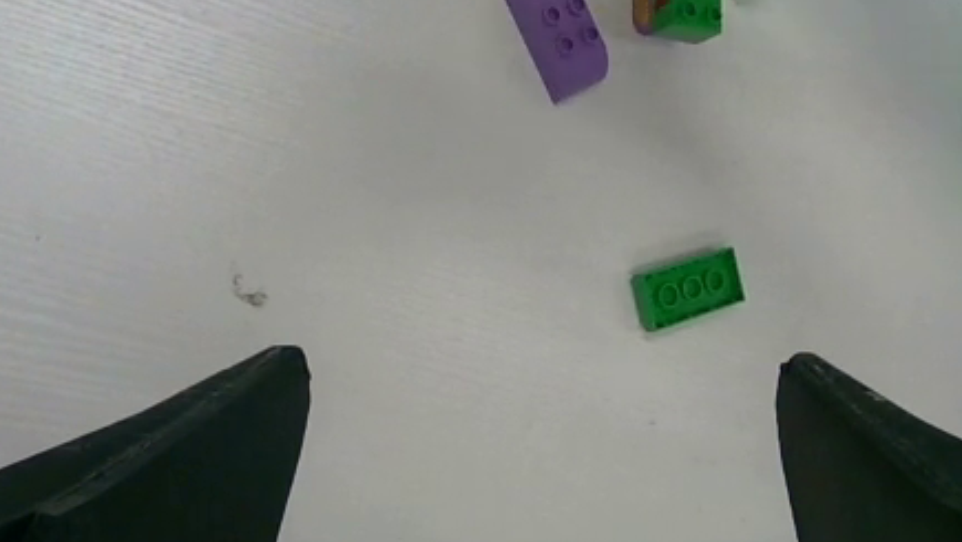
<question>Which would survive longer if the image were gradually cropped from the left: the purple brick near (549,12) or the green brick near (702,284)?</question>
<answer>the green brick</answer>
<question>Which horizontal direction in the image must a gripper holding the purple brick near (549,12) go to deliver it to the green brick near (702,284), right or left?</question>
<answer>right</answer>
